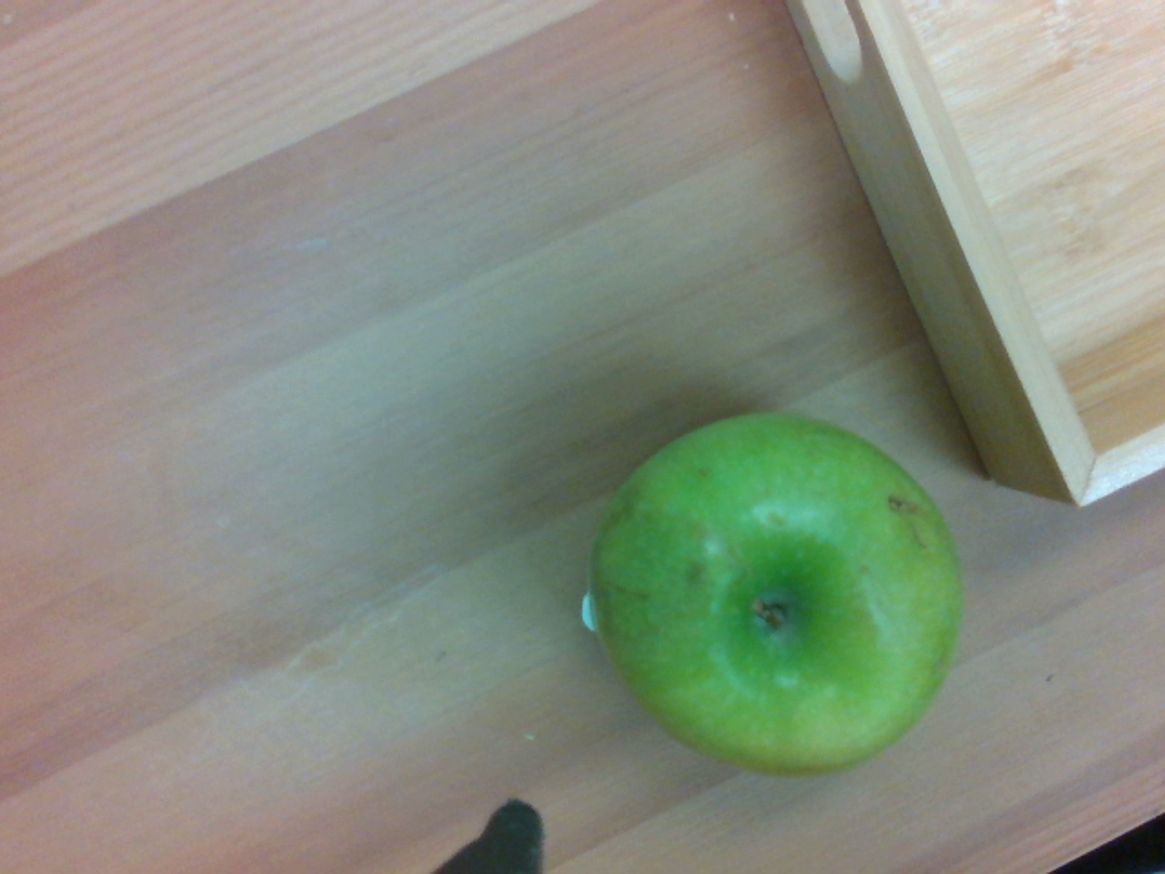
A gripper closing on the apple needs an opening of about 67 millimeters.
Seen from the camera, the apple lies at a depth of 193 millimeters.
